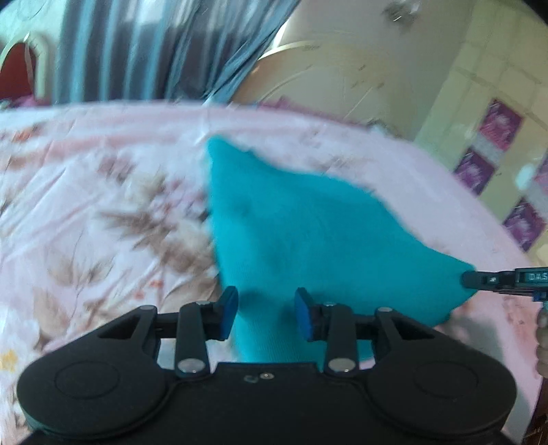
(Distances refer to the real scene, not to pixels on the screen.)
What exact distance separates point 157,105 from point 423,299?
0.520 meters

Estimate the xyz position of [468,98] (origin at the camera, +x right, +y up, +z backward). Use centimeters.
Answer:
(199.4, 133.5, -167.6)

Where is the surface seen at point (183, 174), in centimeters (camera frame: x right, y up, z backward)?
(-10.3, 7.1, -29.2)

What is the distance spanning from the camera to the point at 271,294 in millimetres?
166

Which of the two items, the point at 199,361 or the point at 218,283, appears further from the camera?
the point at 218,283

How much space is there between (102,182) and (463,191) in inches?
37.88

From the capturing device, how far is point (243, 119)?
1.547 feet

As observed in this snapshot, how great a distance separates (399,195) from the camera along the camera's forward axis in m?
0.461

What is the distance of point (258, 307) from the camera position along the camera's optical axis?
158 mm

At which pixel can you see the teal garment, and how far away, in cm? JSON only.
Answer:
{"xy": [308, 233], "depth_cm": 22.0}

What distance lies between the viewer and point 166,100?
4.153 ft

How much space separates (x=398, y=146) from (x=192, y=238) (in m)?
0.789

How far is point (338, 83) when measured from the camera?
62.94 inches

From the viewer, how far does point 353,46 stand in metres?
1.412

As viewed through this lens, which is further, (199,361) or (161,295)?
(161,295)

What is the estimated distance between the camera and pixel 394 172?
0.548 m

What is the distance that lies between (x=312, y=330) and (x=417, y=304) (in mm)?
156

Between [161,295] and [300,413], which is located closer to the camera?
[300,413]
